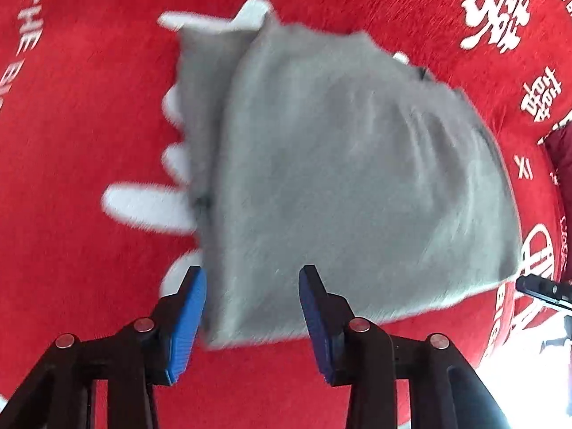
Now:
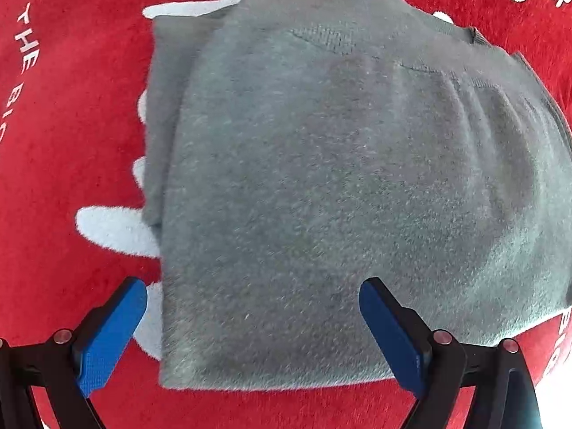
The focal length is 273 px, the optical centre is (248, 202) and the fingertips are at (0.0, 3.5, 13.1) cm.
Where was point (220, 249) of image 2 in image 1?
[257, 221]
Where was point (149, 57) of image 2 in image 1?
[175, 60]
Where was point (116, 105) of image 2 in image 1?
[139, 95]
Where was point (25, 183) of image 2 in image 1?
[30, 160]
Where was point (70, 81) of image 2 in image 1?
[85, 67]
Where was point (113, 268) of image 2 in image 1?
[144, 244]
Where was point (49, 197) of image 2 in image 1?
[69, 176]
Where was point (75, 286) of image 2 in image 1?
[100, 265]
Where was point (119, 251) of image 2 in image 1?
[152, 227]
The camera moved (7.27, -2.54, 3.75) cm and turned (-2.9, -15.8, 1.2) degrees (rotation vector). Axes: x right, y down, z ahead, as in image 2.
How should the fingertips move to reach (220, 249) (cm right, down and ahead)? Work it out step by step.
Match in image 1: (257, 221)
Lens distortion: small
Without the rotation = (257, 221) rotated by (2.9, 15.8, -1.2) degrees = (335, 207)
Shift in x = 335 − 220 = 115 px
Pixels from centre = 335 − 248 = 87 px
Depth = (focal length × move right − pixels from centre × move ahead) / shift = (273 × 7.27 − 87 × 3.75) / 115 = (1984.71 − 326.25) / 115 = 1658.46 / 115 = 14.4 cm
Right of the camera = (x − centre x) × depth / focal length = (220 − 248) × 14.4 / 273 = -1.5 cm
Down from the camera = (y − centre y) × depth / focal length = (249 − 202) × 14.4 / 273 = 2.5 cm
Offset = (right, down, depth) − fingertips = (-1.5, 2.5, 14.4) − (0.0, 3.5, 13.1) = (-1.5, -1.0, 1.3) cm
Is that point where the fingertips would close? maybe
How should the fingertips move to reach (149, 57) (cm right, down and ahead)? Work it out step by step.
Match in image 1: (175, 60)
Lens distortion: significant, but it mostly cancels in the depth
Without the rotation = (175, 60) rotated by (2.9, 15.8, -1.2) degrees = (248, 48)
Shift in x = 248 − 149 = 99 px
Pixels from centre = 248 − 248 = 0 px
Depth = (focal length × move right − pixels from centre × move ahead) / shift = (273 × 7.27 − 0 × 3.75) / 99 = (1984.71 − 0) / 99 = 1984.71 / 99 = 20.0 cm
Right of the camera ≈ -8.5 cm
Down from the camera ≈ -12.5 cm
Offset = (right, down, depth) − fingertips = (-8.5, -12.5, 20.0) − (0.0, 3.5, 13.1) = (-8.5, -16.0, 6.9) cm
Is that point where the fingertips would close? no
